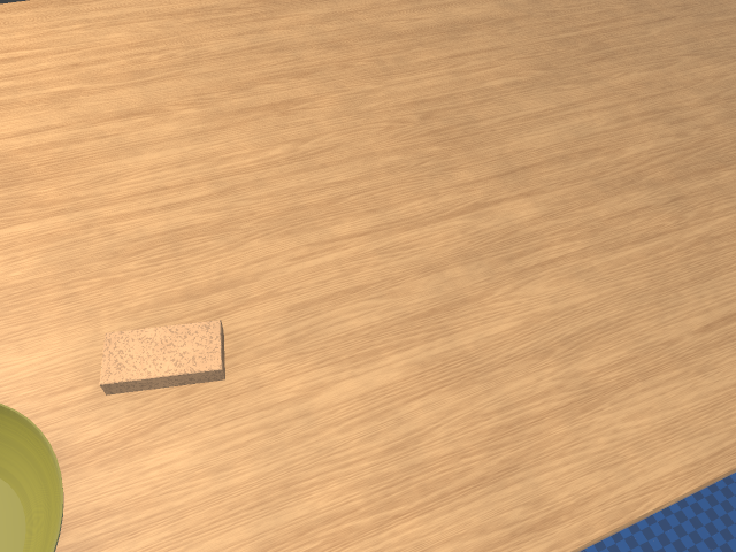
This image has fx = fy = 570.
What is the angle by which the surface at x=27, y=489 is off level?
37°

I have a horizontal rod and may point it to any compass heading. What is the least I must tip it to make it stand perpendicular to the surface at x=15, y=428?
36°

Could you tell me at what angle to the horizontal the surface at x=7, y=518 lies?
0°

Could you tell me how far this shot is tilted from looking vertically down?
37°

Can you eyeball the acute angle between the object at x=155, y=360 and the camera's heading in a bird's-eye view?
75°

